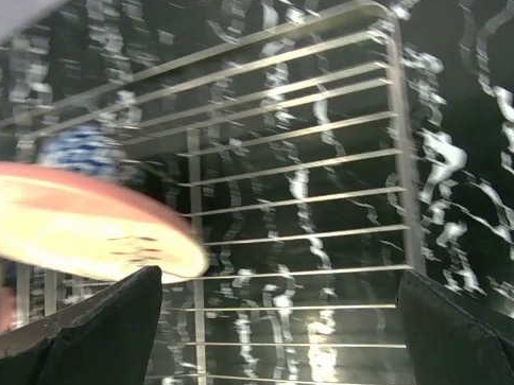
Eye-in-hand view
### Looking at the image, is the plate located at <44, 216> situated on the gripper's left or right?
left

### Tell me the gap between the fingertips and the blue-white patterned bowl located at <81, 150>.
29.0 cm

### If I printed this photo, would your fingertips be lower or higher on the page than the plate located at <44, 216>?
lower

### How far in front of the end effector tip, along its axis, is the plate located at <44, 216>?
13.0 cm

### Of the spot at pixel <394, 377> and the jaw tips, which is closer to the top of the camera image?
the jaw tips

